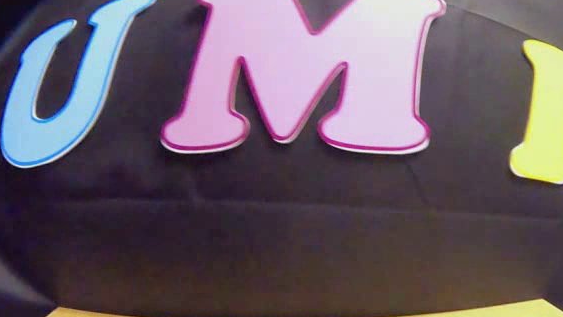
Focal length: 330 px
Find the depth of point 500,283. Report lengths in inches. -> 16.9 inches.
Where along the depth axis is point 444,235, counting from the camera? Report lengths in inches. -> 16.8 inches.
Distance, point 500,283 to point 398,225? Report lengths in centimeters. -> 25.4 centimeters.
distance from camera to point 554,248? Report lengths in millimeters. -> 406 millimeters.
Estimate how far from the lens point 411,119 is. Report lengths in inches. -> 16.2 inches.
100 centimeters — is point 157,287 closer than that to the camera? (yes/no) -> Yes.
